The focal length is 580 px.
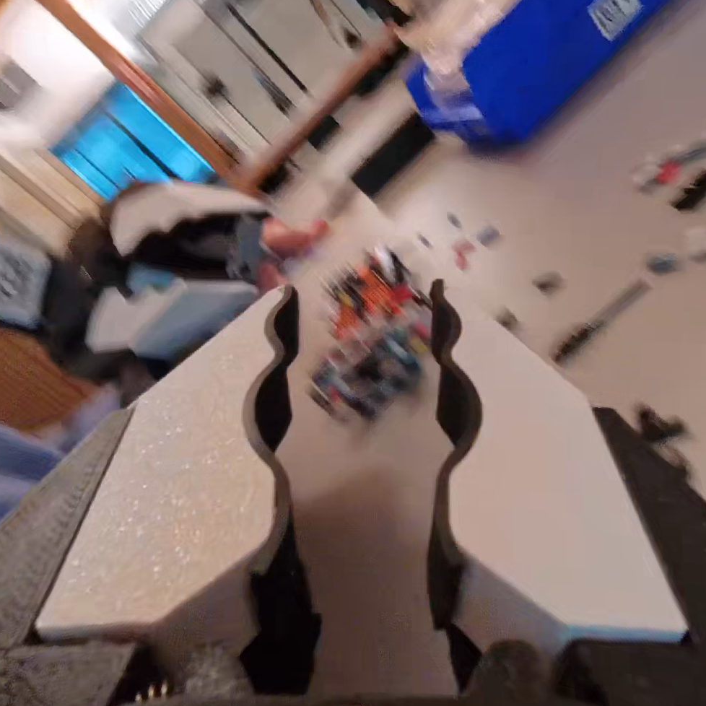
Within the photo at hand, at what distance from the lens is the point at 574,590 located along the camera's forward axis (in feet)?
0.216

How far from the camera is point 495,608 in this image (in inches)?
2.73

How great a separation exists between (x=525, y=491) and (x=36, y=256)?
0.949 ft

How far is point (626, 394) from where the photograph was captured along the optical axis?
0.251 meters

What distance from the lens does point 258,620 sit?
76mm

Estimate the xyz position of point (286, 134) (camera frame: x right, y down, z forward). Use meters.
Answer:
(-0.212, -0.711, 1.888)

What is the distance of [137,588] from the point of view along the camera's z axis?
0.067m

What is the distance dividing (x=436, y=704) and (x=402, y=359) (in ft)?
1.093

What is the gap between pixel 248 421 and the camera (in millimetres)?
90

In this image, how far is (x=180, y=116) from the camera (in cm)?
488.8

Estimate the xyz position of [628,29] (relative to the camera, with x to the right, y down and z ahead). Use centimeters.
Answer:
(25.6, -30.0, 52.8)

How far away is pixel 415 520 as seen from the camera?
297 millimetres

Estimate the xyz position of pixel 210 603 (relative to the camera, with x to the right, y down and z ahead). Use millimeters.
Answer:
(-16, 28, 66)

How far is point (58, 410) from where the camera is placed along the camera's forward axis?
29.24 inches
